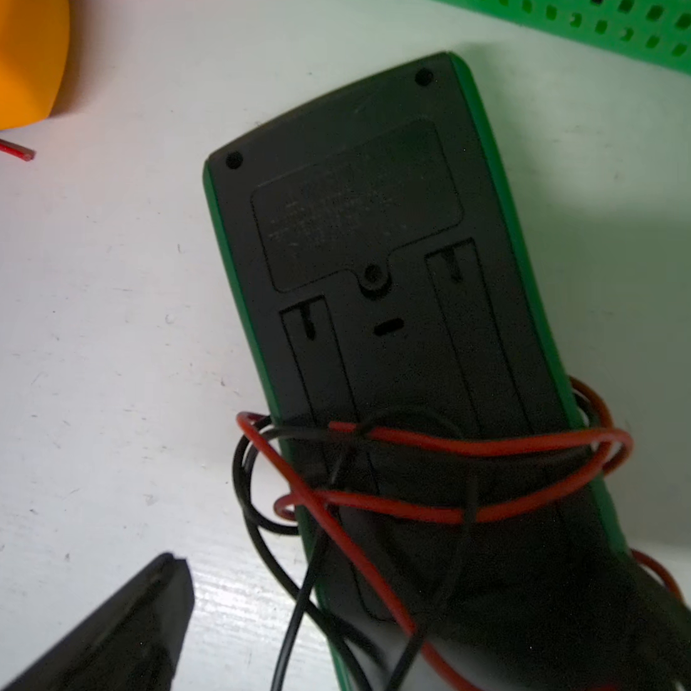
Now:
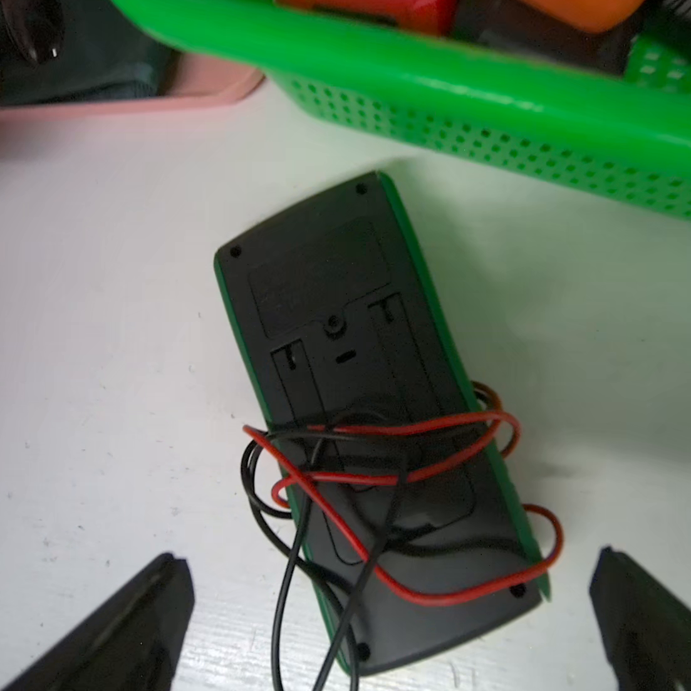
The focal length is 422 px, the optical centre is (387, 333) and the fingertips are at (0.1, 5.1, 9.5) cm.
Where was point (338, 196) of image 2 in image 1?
[388, 87]
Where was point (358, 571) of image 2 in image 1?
[396, 646]
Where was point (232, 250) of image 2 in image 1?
[229, 159]
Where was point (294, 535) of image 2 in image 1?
[304, 572]
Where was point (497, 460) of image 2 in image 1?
[601, 490]
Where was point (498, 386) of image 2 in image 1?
[597, 383]
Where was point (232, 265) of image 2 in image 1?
[229, 181]
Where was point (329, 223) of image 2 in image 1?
[373, 127]
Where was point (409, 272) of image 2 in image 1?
[490, 210]
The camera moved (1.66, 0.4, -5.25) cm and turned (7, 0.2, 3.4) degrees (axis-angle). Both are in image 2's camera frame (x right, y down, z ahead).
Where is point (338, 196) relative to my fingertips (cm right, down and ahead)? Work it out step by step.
In image 1: (388, 87)
Lens distortion: small
Without the rotation = (388, 87) rotated by (-7, -0.2, -3.4) degrees = (374, 152)
Shift in y = 152 - 196 = -44 px
Pixels from centre = 152 - 333 = -181 px
Depth = (focal length × move down - pixels from centre × move ahead) / shift = (422 × 0.4 - (-181) × (-5.25)) / (-44) = (168.8 - 950.25) / (-44) = -781.45 / (-44) = 17.8 cm
Right of the camera ≈ -2.1 cm
Down from the camera ≈ -5.4 cm
Offset = (right, down, depth) - fingertips = (-2.1, -5.4, 17.8) - (0.1, 5.1, 9.5) = (-2.2, -10.5, 8.3) cm
Between the fingers? no
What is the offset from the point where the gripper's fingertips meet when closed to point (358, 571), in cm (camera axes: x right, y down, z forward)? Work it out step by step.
In image 1: (396, 646)
Lens distortion: small
Without the rotation = (396, 646) rotated by (-7, -0.2, -3.4) degrees = (418, 733)
Shift in y = 733 - 571 = 162 px
Pixels from centre = 733 - 333 = 400 px
Depth = (focal length × move down - pixels from centre × move ahead) / shift = (422 × 0.4 - 400 × (-5.25)) / 162 = (168.8 - (-2100)) / 162 = 2268.8 / 162 = 14.0 cm
Right of the camera ≈ -1.0 cm
Down from the camera ≈ 7.4 cm
Offset = (right, down, depth) - fingertips = (-1.0, 7.4, 14.0) - (0.1, 5.1, 9.5) = (-1.1, 2.3, 4.5) cm
Between the fingers? no
